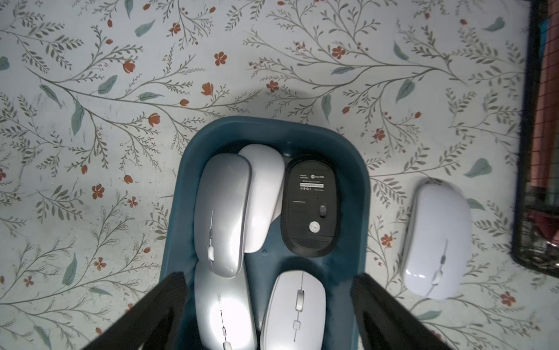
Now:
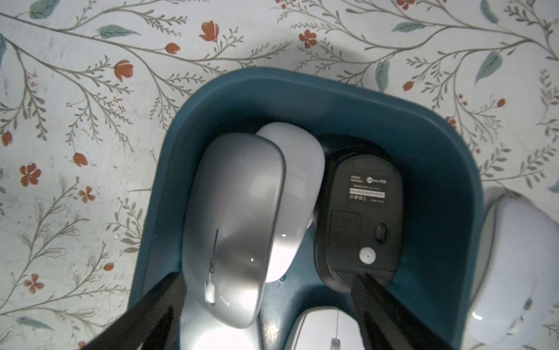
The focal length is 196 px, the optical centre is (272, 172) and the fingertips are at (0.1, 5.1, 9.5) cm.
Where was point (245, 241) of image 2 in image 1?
[229, 219]
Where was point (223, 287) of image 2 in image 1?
[218, 248]
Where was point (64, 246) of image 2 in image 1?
[119, 237]
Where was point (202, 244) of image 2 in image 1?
[205, 224]
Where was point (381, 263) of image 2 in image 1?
[324, 231]
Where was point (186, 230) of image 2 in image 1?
[195, 217]
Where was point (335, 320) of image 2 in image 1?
[301, 278]
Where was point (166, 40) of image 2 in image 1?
[180, 97]
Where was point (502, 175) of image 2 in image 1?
[425, 167]
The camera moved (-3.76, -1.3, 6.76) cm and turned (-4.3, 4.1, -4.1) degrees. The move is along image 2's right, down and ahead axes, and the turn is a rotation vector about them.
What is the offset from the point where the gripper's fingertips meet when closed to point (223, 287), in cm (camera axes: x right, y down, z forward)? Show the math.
Match in image 1: (218, 248)
Lens distortion: small
Without the rotation = (218, 248) rotated by (4.3, -4.1, 4.1) degrees = (199, 229)
Shift in y = 229 - 287 = -58 px
Pixels from centre = 229 - 172 = 57 px
Depth = (focal length * move down - pixels from centre * move ahead) / shift = (196 * (-1.3) - 57 * 6.76) / (-58) = (-254.8 - 385.32) / (-58) = -640.12 / (-58) = 11.0 cm
Right of the camera ≈ -2.7 cm
Down from the camera ≈ 6.0 cm
From the fingertips = (right, down, depth) - fingertips = (-2.7, 6.0, 11.0) - (0.1, 5.1, 9.5) = (-2.8, 0.9, 1.5) cm
Between the fingers? maybe
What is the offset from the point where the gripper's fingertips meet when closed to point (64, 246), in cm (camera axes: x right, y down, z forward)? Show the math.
Match in image 1: (119, 237)
Lens distortion: small
Without the rotation = (119, 237) rotated by (4.3, -4.1, 4.1) degrees = (95, 213)
Shift in y = 213 - 246 = -33 px
Pixels from centre = 213 - 172 = 41 px
Depth = (focal length * move down - pixels from centre * move ahead) / shift = (196 * (-1.3) - 41 * 6.76) / (-33) = (-254.8 - 277.16) / (-33) = -531.96 / (-33) = 16.1 cm
Right of the camera ≈ -17.1 cm
Down from the camera ≈ 5.7 cm
From the fingertips = (right, down, depth) - fingertips = (-17.1, 5.7, 16.1) - (0.1, 5.1, 9.5) = (-17.2, 0.6, 6.6) cm
Between the fingers? no
